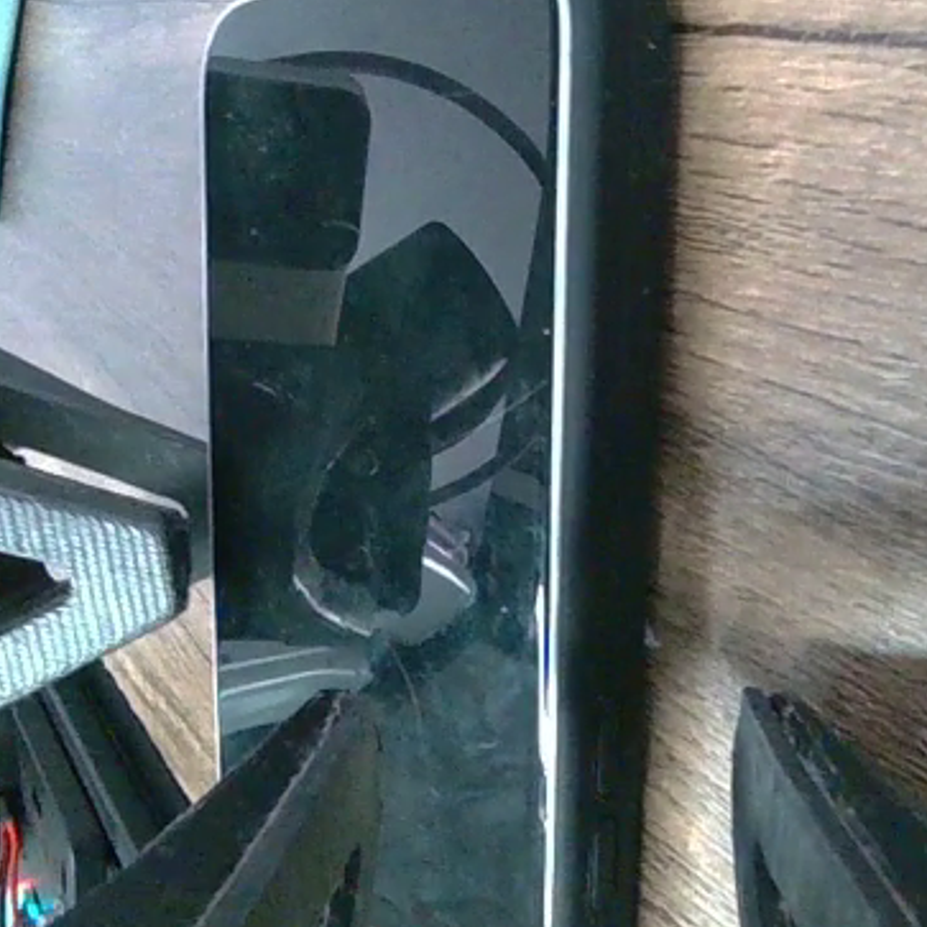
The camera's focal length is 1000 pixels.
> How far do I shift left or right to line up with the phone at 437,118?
0.013 m to the left
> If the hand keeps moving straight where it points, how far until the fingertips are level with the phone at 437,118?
0.039 m
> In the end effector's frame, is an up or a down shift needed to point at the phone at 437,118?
up
